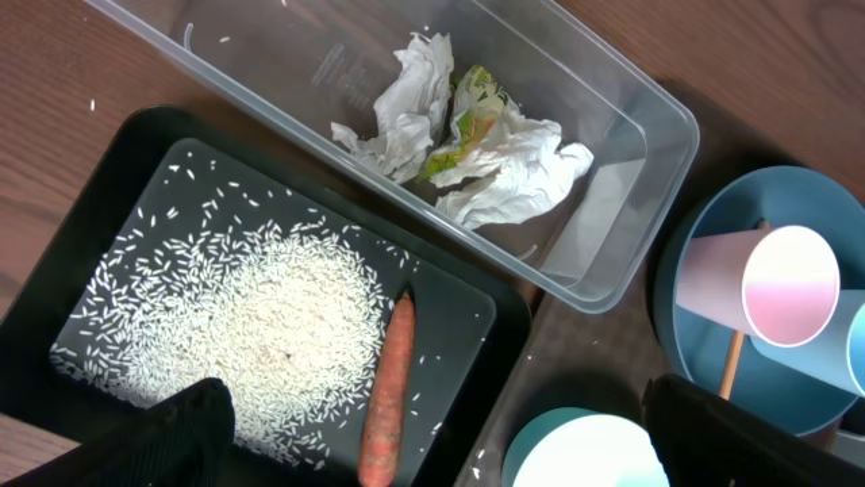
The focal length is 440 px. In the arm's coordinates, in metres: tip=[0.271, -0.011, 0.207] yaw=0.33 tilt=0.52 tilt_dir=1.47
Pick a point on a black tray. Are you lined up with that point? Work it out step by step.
Black tray: at (61, 406)
Where the gripper would land: (360, 296)
Offset right in the image: about -0.174 m
Offset up in the image: about -0.062 m
Image right, in the arm's axes = (cos(yaw), sin(yaw)) = (cos(0.33), sin(0.33)) = (0.946, 0.324)
Image up, in the arm's axes = (-sin(yaw), cos(yaw)) = (-0.324, 0.946)
Move = offset right * image right + offset up * image up = -0.174 * (0.946, 0.324) + (-0.062) * (-0.324, 0.946) = (-0.145, -0.115) m
Goal = tip + move = (0.271, -0.011) + (-0.145, -0.115) = (0.126, -0.126) m
Distance to move = sqrt((-0.145)^2 + (-0.115)^2) = 0.185 m
Lined up (within 0.02 m)? 0.185 >= 0.02, so no
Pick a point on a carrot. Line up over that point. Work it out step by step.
Carrot: at (383, 428)
Where the gripper would land: (360, 296)
Offset right in the image: about 0.014 m
Offset up in the image: about -0.083 m
Image right, in the arm's axes = (cos(yaw), sin(yaw)) = (cos(0.33), sin(0.33)) = (0.946, 0.324)
Image up, in the arm's axes = (-sin(yaw), cos(yaw)) = (-0.324, 0.946)
Move = offset right * image right + offset up * image up = 0.014 * (0.946, 0.324) + (-0.083) * (-0.324, 0.946) = (0.040, -0.074) m
Goal = tip + move = (0.271, -0.011) + (0.040, -0.074) = (0.311, -0.085) m
Distance to move = sqrt(0.040^2 + (-0.074)^2) = 0.084 m
Lined up before the move (within 0.02 m)? 0.084 >= 0.02, so no
